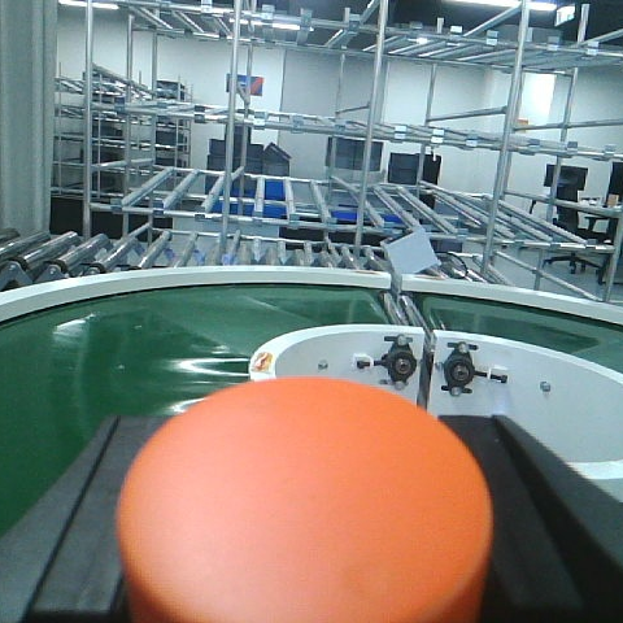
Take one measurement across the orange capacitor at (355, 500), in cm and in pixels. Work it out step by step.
True size ≈ 4.7 cm
Opposite edges: (121, 500), (489, 500)
Apparent size = 489 − 121 = 368 px
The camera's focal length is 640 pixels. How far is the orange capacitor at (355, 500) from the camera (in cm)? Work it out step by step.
Distance = focal length × true size / apparent size = 640 × 4.7 / 368 = 8.2 cm
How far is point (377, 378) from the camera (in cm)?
119.5
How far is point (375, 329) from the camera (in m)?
1.195
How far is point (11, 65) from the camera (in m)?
2.241
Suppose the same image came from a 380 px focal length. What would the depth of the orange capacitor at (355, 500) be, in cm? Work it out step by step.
Distance = focal length × true size / apparent size = 380 × 4.7 / 368 = 4.9 cm
